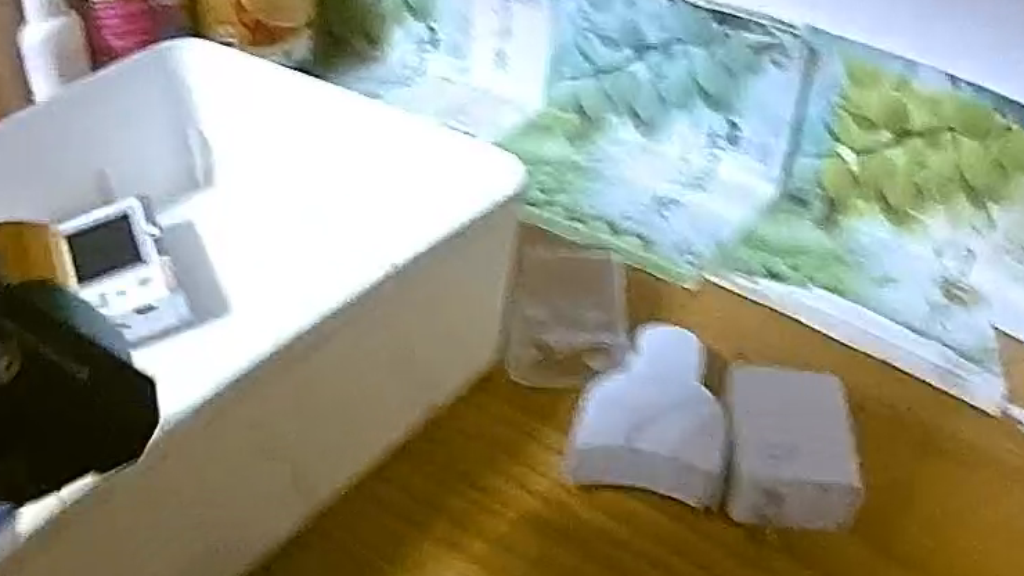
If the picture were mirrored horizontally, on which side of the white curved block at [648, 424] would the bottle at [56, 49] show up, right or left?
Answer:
right
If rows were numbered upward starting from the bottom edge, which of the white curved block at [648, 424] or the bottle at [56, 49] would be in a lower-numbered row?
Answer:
the white curved block
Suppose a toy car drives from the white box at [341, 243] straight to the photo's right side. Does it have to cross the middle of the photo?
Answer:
yes
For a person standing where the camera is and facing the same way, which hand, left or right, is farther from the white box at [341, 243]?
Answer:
right
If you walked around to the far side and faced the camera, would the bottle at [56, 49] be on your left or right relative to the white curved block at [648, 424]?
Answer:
right
